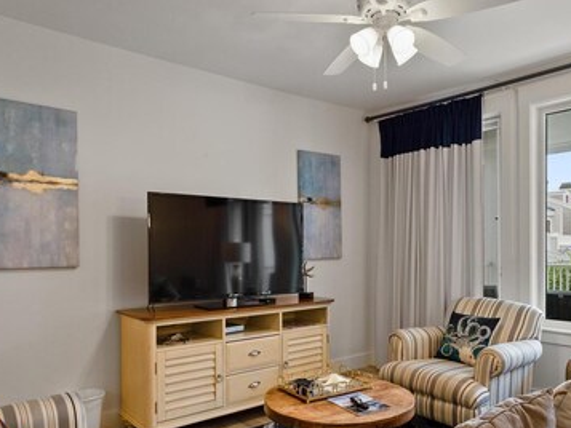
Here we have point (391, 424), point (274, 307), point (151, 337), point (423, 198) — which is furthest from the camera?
point (423, 198)

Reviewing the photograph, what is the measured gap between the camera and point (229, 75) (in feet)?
13.0

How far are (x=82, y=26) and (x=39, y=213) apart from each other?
1182mm

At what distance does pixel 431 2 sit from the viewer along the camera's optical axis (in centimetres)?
213

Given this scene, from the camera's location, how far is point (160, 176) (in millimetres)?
3633

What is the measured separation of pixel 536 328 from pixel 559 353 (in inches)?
17.5

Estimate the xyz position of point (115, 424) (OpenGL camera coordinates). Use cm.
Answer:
(-115, -144, -331)

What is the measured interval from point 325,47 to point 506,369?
2382 mm

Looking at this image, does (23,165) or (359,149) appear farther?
(359,149)

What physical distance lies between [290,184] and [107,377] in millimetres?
2106

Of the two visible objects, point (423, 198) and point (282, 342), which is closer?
point (282, 342)

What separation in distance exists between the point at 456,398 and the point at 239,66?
2.78 meters

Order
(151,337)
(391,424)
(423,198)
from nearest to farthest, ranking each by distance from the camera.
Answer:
1. (391,424)
2. (151,337)
3. (423,198)

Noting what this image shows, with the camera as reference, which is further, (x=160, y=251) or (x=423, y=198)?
(x=423, y=198)

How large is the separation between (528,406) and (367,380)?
1.62 meters

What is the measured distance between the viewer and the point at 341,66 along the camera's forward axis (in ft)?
9.17

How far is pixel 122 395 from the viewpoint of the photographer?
3299mm

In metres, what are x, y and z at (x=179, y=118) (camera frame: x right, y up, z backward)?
(-0.77, 0.70, -3.75)

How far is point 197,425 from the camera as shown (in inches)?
130

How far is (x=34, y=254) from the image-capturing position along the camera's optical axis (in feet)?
10.1

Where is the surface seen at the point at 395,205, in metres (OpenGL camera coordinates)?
(1.05, 0.08, -4.45)

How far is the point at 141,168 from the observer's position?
355 centimetres

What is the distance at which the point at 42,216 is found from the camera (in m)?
3.13
